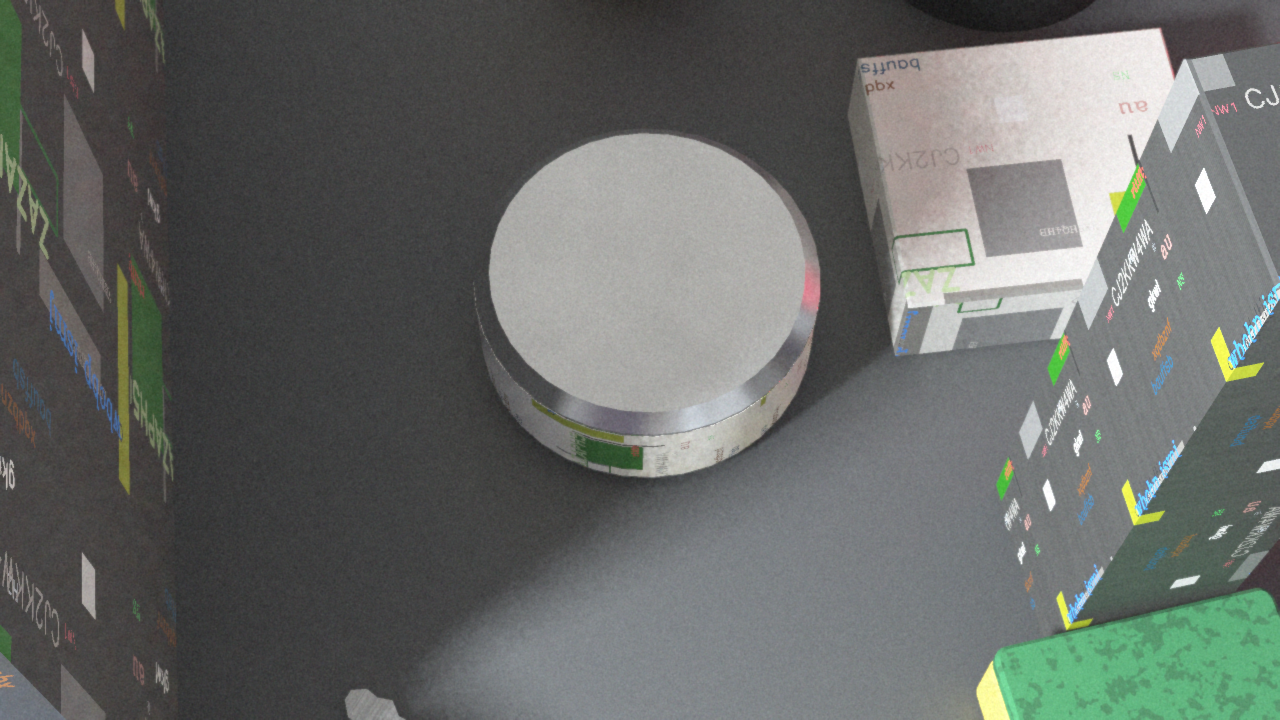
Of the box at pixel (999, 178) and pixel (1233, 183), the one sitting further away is the box at pixel (999, 178).
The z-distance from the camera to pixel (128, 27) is 49.6 centimeters.
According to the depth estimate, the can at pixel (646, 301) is 47.3 centimeters from the camera.
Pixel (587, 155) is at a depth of 49.1 centimeters.
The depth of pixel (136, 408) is 45.5 centimeters.
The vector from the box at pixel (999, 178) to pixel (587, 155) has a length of 10.4 centimeters.
